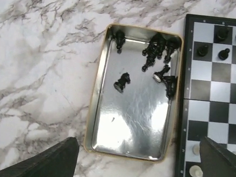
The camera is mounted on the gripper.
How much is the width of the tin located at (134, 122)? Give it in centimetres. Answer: 13 cm.
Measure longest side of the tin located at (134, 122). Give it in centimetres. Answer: 20 cm.
